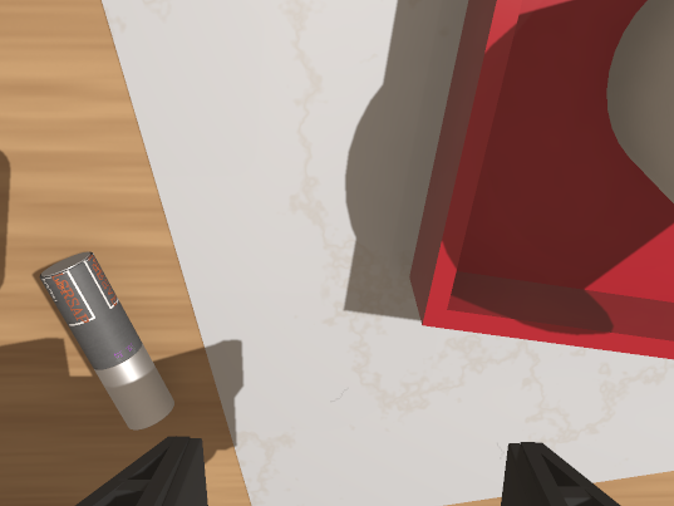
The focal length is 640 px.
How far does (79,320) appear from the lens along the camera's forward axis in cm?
16.8

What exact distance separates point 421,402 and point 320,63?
0.10 m

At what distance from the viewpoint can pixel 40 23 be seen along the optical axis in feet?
0.51

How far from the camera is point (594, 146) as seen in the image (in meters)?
0.16

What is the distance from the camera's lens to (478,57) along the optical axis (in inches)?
5.28

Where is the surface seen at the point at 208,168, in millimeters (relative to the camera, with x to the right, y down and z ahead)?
(-33, -22, 168)

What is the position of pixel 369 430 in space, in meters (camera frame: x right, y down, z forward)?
(0.010, 0.055, 0.197)

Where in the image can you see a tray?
[571, 177]

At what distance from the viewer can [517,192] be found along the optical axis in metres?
0.17

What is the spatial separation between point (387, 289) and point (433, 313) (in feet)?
0.10

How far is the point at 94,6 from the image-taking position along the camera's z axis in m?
0.15

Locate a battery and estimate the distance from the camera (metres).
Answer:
(108,339), 0.171 metres

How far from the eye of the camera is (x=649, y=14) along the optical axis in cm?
14.1

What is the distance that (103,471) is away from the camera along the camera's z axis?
0.20m

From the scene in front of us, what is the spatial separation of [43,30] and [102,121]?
2.4cm
